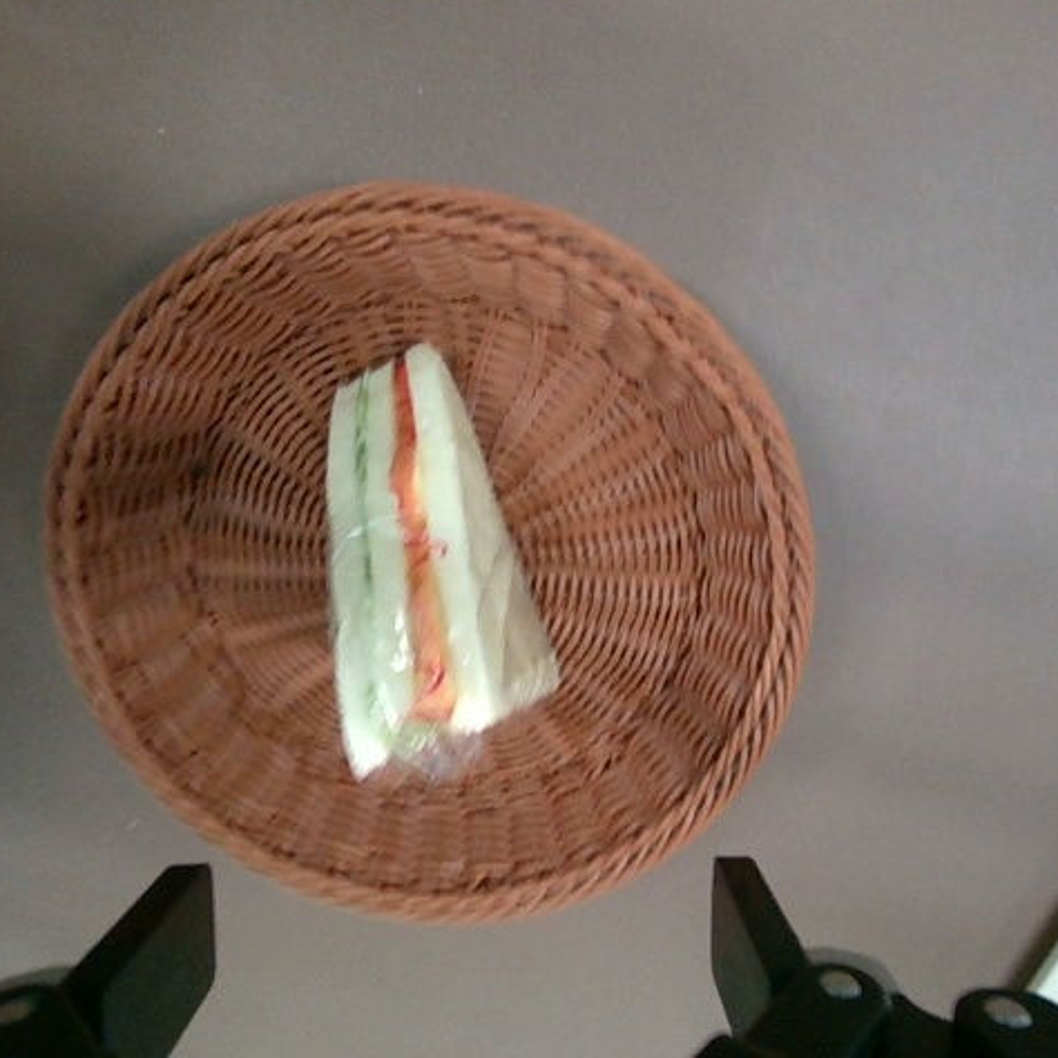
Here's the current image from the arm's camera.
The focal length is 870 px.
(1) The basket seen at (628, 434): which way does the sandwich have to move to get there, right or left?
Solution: right
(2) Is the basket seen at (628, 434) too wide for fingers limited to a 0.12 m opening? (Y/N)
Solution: Y
